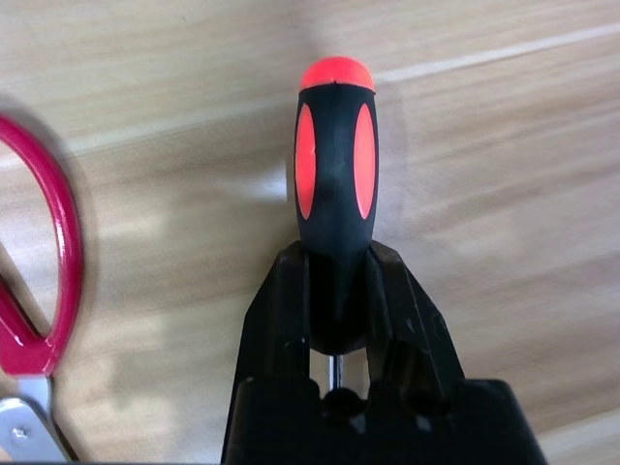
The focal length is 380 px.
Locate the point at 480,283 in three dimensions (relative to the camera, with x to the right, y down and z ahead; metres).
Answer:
(0.059, 0.018, 0.131)

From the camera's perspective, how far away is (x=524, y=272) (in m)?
0.133

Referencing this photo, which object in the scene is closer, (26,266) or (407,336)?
(407,336)

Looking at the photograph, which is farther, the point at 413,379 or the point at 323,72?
the point at 323,72

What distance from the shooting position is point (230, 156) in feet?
0.413

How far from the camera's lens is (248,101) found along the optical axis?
12.7 centimetres

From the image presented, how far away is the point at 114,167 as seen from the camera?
0.404 feet

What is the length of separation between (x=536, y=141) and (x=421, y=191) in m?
0.046

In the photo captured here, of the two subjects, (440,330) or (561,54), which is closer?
(440,330)

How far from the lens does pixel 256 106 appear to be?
127 millimetres

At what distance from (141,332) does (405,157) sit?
0.105m

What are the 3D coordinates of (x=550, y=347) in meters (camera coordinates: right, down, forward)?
(0.086, 0.041, 0.133)

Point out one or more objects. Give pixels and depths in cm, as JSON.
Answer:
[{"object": "screwdriver", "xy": [336, 166], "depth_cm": 9.7}]

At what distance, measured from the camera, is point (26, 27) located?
0.122m

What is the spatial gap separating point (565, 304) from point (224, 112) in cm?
13.6

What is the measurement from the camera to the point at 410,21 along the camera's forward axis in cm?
13.1

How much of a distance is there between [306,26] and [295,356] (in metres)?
0.108

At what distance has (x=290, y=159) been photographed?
12.7 centimetres
